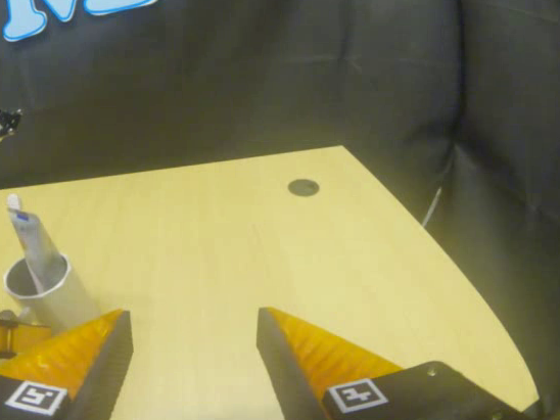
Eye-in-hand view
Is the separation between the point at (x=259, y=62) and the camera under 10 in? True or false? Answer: false
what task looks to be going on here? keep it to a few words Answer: unclear, maybe handling the cup or toothpaste-like tube
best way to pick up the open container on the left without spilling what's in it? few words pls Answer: grip the sides, keep it upright
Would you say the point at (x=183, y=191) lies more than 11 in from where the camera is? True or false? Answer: true
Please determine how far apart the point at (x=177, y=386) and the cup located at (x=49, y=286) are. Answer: approximately 6.3 in
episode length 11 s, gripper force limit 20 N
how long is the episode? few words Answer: 11 s
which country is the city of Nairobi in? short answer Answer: Kenya
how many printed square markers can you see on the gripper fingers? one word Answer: Two
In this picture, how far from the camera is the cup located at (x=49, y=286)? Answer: approximately 9.2 in
